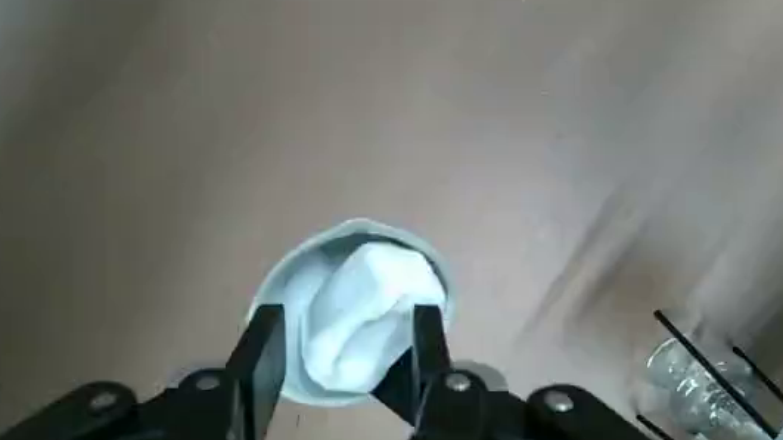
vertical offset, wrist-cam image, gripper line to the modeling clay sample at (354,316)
0.7 cm up
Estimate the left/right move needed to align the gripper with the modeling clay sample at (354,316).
0.1 cm to the right
